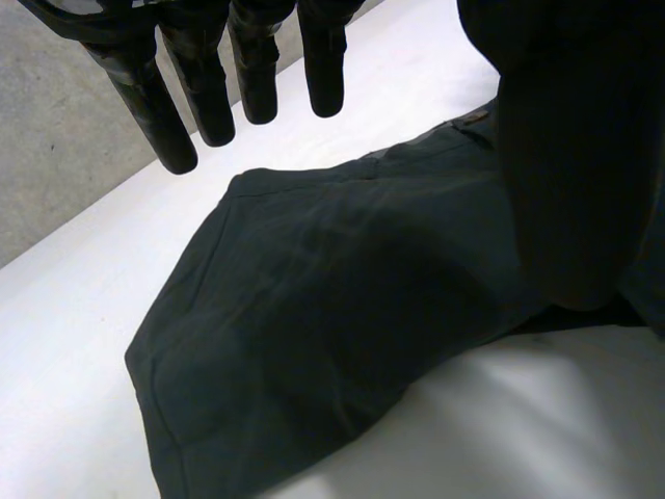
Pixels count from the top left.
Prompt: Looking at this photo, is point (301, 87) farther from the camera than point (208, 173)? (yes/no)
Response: yes

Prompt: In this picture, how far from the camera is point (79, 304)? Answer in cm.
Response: 41.4

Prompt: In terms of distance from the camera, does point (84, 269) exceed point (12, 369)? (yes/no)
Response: yes

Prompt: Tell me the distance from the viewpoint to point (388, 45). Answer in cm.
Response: 58.6

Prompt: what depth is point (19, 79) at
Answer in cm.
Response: 57.1

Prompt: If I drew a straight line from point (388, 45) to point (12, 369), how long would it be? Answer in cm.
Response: 59.4

